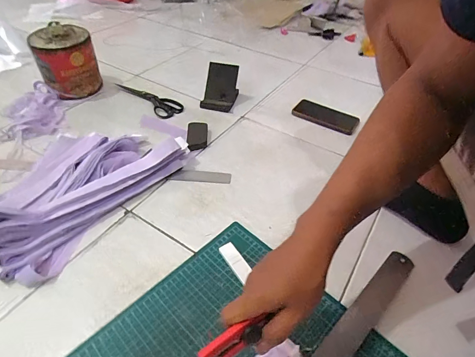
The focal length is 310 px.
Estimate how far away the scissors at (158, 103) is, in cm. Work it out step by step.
Opposite edges: (116, 85), (183, 105)
Real size across the view ≈ 19.5 cm
Apparent size = √((183 − 116)² + (105 − 85)²) = 70 px
Depth = focal length × real size ÷ apparent size = 310 × 19.5 ÷ 70 = 86.4 cm
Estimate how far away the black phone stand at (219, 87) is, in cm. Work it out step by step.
Opposite edges: (227, 63), (216, 111)
Real size across the view ≈ 13.5 cm
Apparent size = √((227 − 216)² + (111 − 63)²) = 49 px
Depth = focal length × real size ÷ apparent size = 310 × 13.5 ÷ 49 = 85.4 cm
